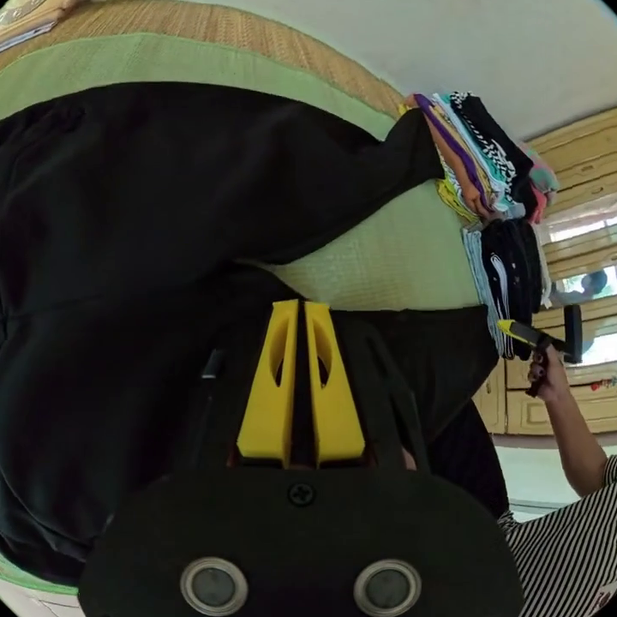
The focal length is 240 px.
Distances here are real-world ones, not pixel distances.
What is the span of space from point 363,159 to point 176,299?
45.7 cm

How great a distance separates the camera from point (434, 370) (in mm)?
487

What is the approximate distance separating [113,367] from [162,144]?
0.27m

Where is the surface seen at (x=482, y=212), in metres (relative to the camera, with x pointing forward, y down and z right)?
(0.831, -0.411, 0.746)

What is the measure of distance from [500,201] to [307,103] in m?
0.82

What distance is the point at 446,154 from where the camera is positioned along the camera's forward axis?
714 mm

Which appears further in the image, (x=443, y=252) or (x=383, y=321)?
(x=443, y=252)

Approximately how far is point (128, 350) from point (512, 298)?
107.0 cm

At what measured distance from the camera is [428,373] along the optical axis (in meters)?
0.47

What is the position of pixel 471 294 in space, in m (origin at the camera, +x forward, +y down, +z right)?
(0.746, -0.053, 0.583)

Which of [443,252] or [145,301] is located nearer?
[145,301]

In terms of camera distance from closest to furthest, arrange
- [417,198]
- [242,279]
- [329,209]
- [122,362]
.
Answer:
[122,362]
[242,279]
[329,209]
[417,198]

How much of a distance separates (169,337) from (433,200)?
0.83 meters

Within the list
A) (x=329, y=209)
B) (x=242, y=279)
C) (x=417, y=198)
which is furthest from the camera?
(x=417, y=198)

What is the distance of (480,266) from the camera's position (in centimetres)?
78.0

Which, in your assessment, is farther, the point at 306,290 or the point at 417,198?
the point at 417,198

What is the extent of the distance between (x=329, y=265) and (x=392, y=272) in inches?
6.74

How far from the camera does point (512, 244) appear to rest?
26.69 inches

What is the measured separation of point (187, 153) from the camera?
24.9 centimetres

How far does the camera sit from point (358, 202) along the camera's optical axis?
0.43 metres

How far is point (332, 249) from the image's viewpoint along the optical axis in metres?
0.39

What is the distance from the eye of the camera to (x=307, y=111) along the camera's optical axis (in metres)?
0.38

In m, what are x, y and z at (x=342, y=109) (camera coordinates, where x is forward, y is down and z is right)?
(0.505, -0.525, 0.092)
